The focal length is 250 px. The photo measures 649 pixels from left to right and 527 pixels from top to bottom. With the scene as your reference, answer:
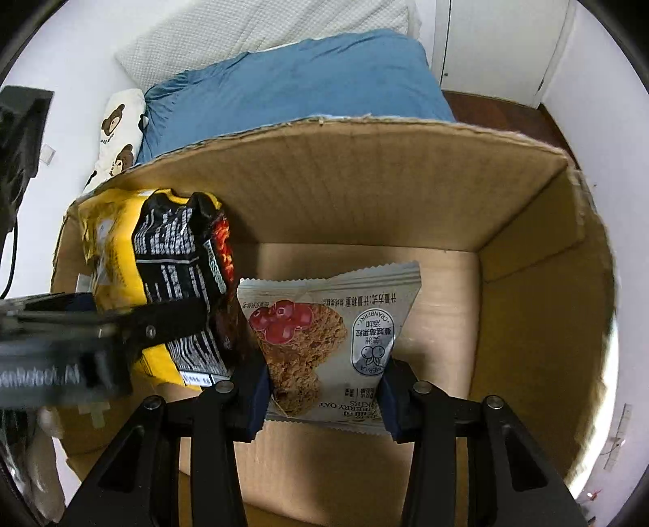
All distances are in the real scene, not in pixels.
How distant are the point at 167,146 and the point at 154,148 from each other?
8.7cm

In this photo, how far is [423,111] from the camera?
41.9cm

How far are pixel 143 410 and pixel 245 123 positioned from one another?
2.397 ft

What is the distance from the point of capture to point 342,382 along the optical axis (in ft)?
0.269

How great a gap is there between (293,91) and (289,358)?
0.738m

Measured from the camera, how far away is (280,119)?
21.32 inches

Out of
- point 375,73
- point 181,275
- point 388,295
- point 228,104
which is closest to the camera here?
point 388,295

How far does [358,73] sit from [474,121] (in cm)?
67.4

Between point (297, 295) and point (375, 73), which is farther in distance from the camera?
point (375, 73)

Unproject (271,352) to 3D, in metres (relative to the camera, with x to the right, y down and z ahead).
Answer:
(-0.018, 0.026, 0.082)

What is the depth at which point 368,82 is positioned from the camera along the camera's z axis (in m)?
0.484

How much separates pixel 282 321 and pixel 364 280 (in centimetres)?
3.0

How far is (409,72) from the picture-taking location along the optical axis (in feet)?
1.492

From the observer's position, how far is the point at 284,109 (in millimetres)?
552

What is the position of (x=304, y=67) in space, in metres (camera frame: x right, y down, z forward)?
(-0.062, -0.660, 0.588)

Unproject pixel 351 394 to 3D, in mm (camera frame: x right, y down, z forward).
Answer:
(10, 43, 83)

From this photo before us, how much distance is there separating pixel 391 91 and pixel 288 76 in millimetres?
359

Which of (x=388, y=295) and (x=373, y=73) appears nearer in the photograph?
(x=388, y=295)

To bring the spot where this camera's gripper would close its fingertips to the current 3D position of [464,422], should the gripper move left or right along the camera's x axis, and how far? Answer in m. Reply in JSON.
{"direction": "right", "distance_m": 0.040}

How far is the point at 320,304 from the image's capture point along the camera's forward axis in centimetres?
7.8

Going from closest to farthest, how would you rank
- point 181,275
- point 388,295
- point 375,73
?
point 388,295
point 181,275
point 375,73

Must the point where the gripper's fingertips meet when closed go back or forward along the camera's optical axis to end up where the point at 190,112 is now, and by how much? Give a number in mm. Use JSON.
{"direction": "forward", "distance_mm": 556}

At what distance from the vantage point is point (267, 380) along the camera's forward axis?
82 millimetres

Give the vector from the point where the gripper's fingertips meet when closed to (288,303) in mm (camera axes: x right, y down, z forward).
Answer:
(-13, -27, -49)

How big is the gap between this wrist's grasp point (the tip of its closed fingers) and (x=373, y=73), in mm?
684

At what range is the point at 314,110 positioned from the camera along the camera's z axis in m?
0.512

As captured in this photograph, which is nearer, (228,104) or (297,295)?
(297,295)
